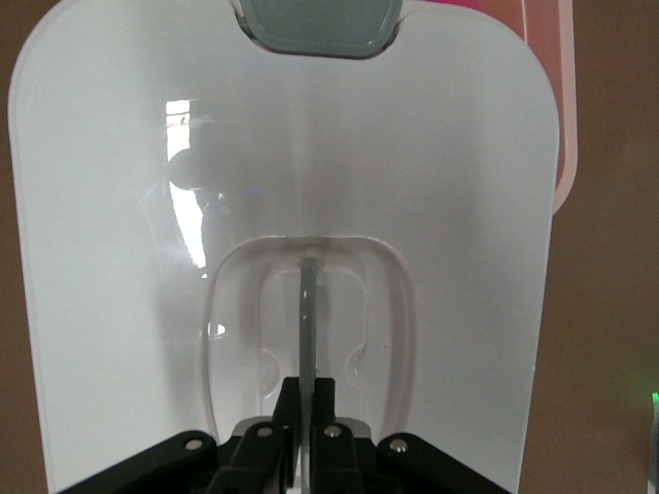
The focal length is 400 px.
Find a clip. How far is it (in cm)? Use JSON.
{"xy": [320, 25], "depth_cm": 16.3}
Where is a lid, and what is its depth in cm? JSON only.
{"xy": [125, 206], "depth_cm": 17.4}
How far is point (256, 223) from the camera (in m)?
0.186
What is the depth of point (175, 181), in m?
0.177
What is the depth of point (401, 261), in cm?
19.9
